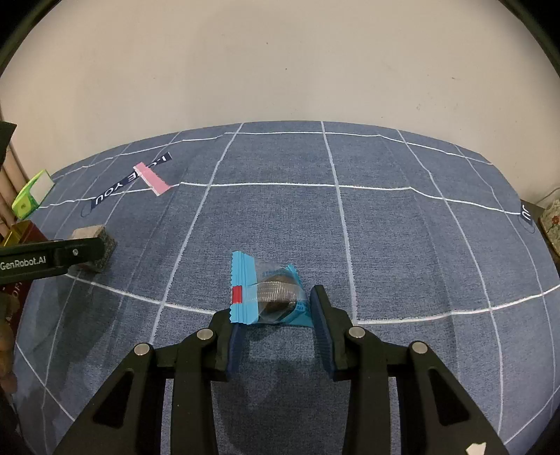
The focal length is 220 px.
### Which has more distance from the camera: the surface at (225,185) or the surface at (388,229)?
the surface at (225,185)

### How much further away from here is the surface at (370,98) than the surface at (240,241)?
about 9.9 cm

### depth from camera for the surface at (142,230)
about 17.5 cm

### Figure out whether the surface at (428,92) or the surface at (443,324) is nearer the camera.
the surface at (443,324)

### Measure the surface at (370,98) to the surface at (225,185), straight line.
about 25.7 cm

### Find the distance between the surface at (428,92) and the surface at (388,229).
about 27.8 cm

